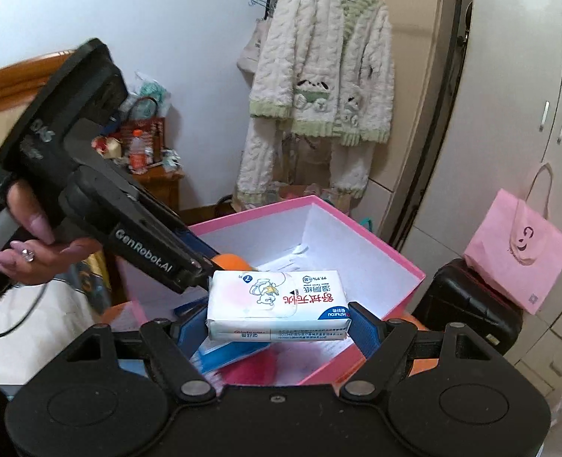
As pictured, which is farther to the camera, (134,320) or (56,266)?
(134,320)

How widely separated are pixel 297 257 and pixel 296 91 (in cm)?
60.1

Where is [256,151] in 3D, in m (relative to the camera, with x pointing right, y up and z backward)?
(-0.082, 0.266, -0.934)

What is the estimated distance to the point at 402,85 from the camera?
0.940m

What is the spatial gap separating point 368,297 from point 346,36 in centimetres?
86.2

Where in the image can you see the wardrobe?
(505, 135)

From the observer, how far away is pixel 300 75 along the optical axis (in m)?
0.783

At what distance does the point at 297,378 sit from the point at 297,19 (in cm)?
90.0

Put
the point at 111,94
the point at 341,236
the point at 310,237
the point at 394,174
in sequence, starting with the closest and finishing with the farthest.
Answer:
the point at 111,94 < the point at 341,236 < the point at 310,237 < the point at 394,174

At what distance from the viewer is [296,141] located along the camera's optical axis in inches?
55.31

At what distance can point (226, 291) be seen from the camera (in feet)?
0.449

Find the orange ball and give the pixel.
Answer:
[231,262]

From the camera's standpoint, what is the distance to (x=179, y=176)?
1019mm

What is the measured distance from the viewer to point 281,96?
2.537 ft

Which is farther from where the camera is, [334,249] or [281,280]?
[334,249]

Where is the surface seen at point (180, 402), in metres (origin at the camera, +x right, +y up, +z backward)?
(-0.022, -0.037, -0.049)

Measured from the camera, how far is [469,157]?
745 mm

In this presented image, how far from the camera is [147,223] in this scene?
12.6cm

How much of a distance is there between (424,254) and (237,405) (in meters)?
1.073
